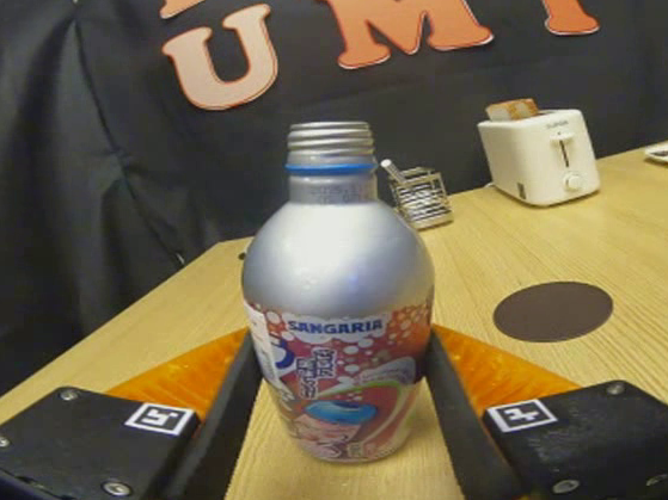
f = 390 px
### what's the real distance the white toaster at (x=540, y=156) to the silver aluminium bottle at (x=337, y=276)
No need to be exact.
~513 millimeters

### How much is the width of the silver aluminium bottle at (x=337, y=276)? No need to be exact.
Somewhere near 55 millimeters.

### Is the white toaster at (x=540, y=156) or is the silver aluminium bottle at (x=337, y=276) the farther one from the camera?
The white toaster is the more distant one.

